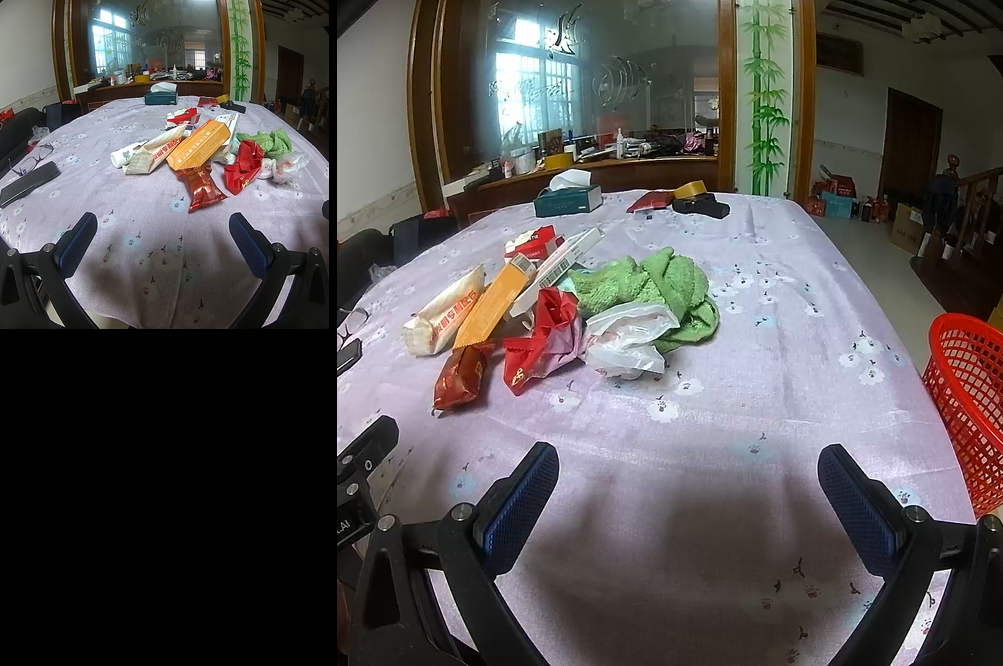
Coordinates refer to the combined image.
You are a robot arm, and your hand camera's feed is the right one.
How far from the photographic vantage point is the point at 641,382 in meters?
0.224

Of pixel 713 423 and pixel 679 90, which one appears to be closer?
pixel 713 423

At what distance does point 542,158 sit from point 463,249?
2.354 feet

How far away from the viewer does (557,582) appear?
0.354ft

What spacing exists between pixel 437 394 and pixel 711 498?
8.25 inches

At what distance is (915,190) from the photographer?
3177 mm

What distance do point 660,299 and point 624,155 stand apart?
3.074 feet

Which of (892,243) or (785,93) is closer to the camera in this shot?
(785,93)

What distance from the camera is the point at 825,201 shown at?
3.457 metres

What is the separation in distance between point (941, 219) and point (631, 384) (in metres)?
3.142

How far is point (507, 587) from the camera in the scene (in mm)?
101

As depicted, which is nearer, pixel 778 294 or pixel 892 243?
pixel 778 294

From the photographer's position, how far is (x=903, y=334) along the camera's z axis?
149.8 cm

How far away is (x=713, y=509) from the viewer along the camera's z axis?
0.458ft

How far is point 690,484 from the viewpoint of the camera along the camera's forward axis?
0.153 m

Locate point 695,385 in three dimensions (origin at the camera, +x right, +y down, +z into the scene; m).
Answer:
(0.018, 0.037, 0.217)

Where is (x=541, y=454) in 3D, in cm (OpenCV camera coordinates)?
(-4.2, 3.9, 9.1)

